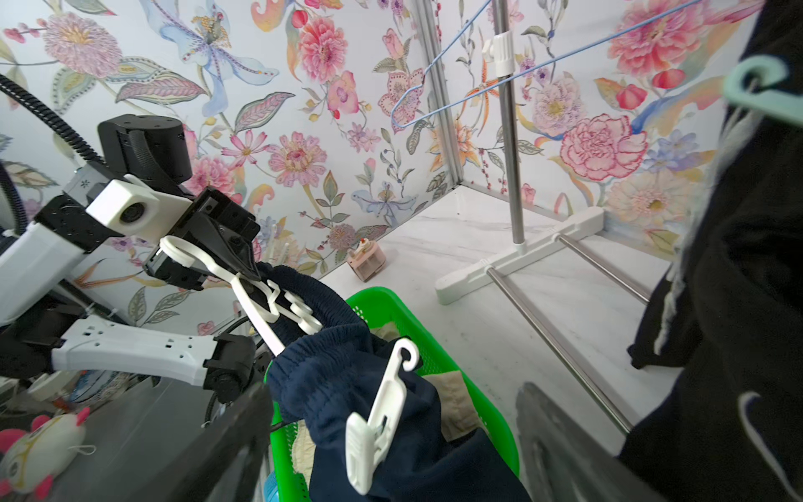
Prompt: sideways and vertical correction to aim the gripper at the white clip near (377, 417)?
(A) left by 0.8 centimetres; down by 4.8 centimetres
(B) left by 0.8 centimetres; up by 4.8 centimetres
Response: A

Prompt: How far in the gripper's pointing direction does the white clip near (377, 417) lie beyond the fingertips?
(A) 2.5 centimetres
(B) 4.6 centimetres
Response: A

